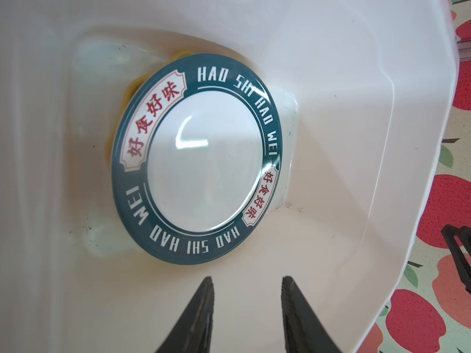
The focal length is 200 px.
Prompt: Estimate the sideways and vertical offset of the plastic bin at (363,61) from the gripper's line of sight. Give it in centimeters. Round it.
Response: 11cm to the right, 9cm up

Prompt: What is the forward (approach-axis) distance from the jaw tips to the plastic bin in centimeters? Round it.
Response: 16cm

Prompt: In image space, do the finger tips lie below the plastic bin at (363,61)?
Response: yes

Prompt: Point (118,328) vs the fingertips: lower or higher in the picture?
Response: lower

